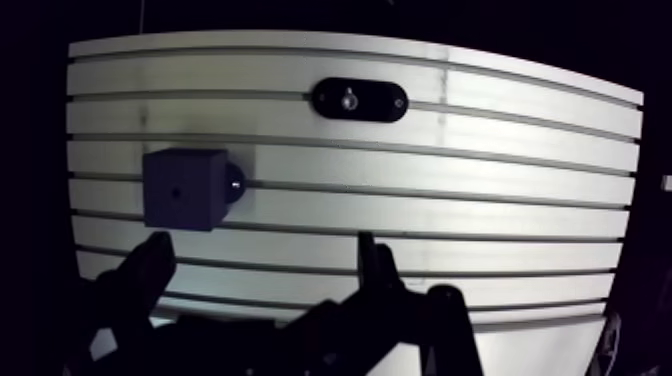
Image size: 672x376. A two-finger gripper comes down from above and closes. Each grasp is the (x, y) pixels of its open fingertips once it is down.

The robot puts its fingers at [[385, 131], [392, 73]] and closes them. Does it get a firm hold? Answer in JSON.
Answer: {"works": true}

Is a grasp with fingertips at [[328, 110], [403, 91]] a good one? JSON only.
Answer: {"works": false, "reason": "finger_hits_object"}

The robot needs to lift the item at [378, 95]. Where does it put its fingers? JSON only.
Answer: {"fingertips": [[358, 129], [361, 69]]}

